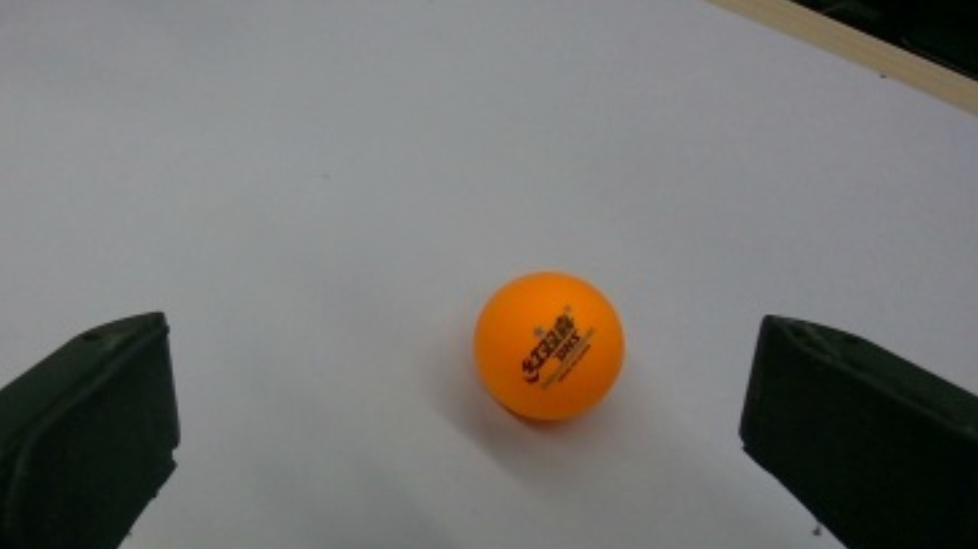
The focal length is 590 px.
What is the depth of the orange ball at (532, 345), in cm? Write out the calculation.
True size ≈ 3.7 cm
Endpoints: (475, 345), (623, 345)
Apparent size = 623 - 475 = 148 px
Depth = focal length · true size / apparent size = 590 · 3.7 / 148 = 14.8 cm
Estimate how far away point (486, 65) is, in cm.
26.3
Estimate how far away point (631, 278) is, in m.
0.20
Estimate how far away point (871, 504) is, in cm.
7.6
